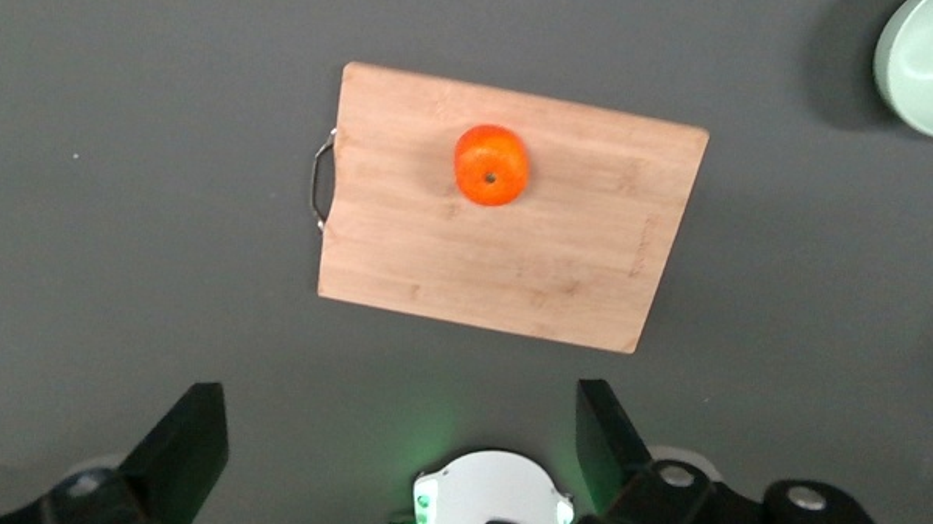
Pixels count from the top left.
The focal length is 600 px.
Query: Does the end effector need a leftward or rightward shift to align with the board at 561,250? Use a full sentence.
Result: The board at 561,250 lies to the gripper's right.
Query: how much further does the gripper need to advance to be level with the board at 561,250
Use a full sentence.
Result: To be level with the board at 561,250, the gripper must still advance 0.415 m.
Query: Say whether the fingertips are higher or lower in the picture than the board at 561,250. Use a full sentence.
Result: The fingertips are lower in the picture.
